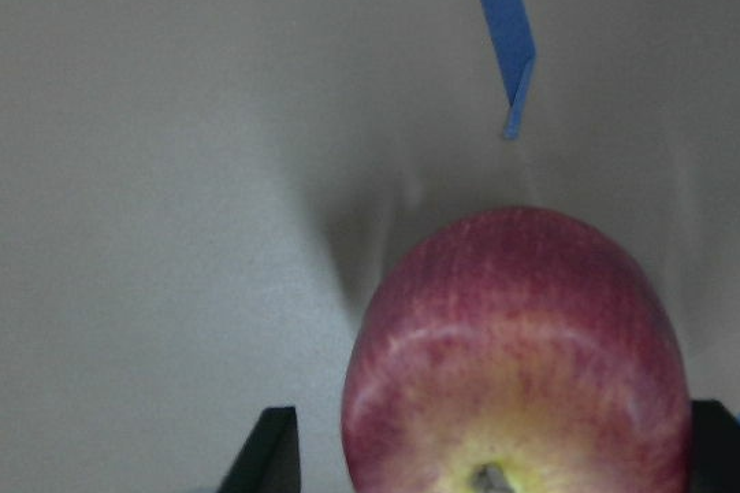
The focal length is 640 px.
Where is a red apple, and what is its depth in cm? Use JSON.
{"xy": [514, 386], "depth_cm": 10.8}
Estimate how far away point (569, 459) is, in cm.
10.9
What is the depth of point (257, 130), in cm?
16.4
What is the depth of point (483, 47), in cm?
15.8
